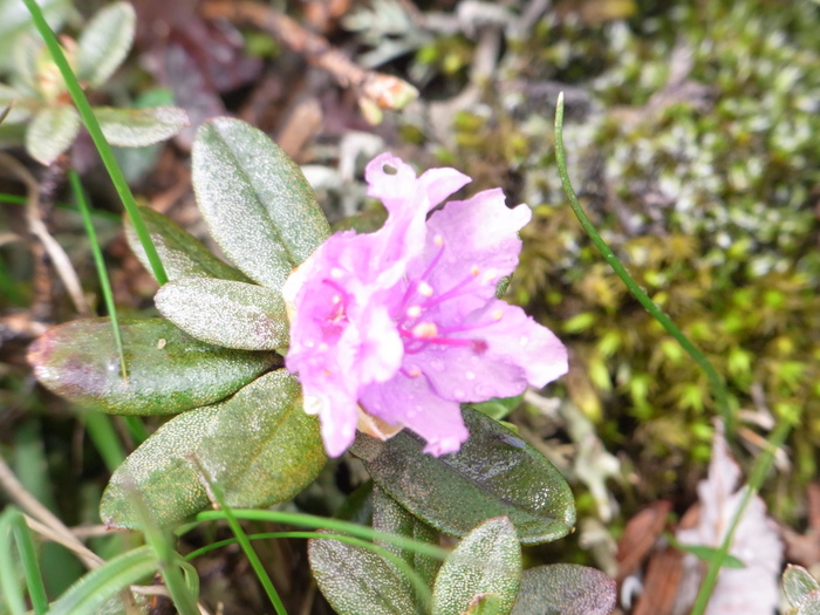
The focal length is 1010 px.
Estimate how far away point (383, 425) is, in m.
0.086
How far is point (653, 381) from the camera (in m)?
0.124
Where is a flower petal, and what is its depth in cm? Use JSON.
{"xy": [473, 245], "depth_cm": 8.9}
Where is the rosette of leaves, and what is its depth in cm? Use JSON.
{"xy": [265, 400], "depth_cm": 9.0}
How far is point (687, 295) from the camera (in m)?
0.125
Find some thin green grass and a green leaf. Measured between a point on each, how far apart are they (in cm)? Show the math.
Thin green grass: at (633, 285), depth ≈ 9.4 cm
Green leaf: at (145, 361), depth ≈ 9.0 cm
Offset across the image ≈ 4.5 cm
Depth offset = 9.4 - 9.0 = 0.4 cm
Straight-line distance = √(offset across the image² + depth offset²) = √(4.5² + 0.4²) = 4.5 cm
